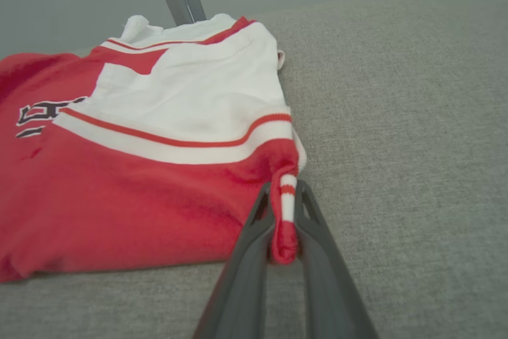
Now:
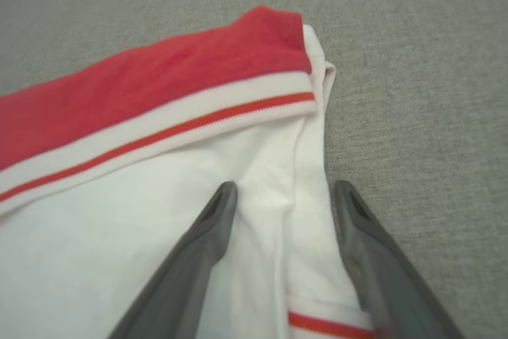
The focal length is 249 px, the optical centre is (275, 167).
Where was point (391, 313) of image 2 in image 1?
on the gripper
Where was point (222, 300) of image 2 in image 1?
out of view
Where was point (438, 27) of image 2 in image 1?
[372, 154]
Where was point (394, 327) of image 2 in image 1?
on the gripper
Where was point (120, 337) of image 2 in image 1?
on the gripper
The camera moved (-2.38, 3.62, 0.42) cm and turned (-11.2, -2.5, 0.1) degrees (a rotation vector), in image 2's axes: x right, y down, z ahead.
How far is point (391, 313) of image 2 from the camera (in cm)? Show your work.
Match in image 1: it moves with the camera, so can't triangulate
Estimated depth ≈ 6.0 cm
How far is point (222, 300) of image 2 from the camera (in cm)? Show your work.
Match in image 1: out of view, so can't triangulate
Estimated depth ≈ 8.7 cm
